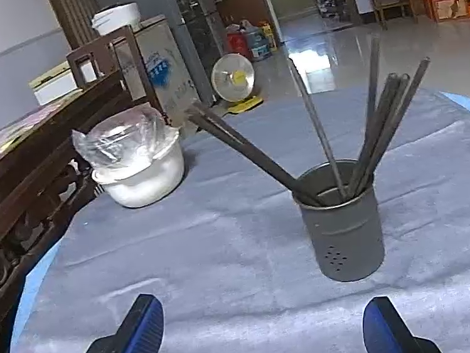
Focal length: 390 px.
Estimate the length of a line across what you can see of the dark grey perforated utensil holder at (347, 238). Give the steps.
True size ≈ 11.9 cm
Edges: (323, 164), (364, 277)
Apparent size = √((364 - 323)² + (277 - 164)²) = 120 px
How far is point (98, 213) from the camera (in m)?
0.710
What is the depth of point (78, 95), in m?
0.872
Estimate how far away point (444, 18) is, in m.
3.316
